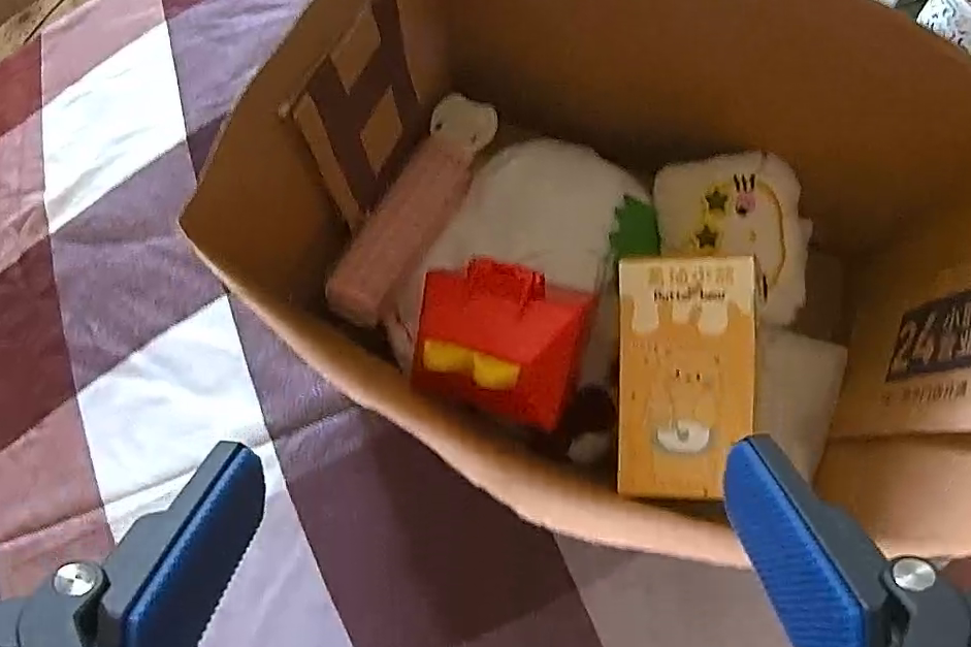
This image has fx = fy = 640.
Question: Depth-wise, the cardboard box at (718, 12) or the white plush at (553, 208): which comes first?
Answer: The cardboard box, it seems.

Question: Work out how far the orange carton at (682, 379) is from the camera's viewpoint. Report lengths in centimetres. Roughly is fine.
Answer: Approximately 19 centimetres.

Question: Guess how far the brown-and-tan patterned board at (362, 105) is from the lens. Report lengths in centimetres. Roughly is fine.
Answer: 20 centimetres, roughly.

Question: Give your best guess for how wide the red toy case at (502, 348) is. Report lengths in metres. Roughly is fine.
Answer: That'd be about 0.05 metres.

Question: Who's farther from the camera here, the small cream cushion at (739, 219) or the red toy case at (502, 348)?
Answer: The small cream cushion is further away.

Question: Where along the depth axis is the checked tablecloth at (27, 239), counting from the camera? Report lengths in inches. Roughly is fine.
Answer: 12 inches.

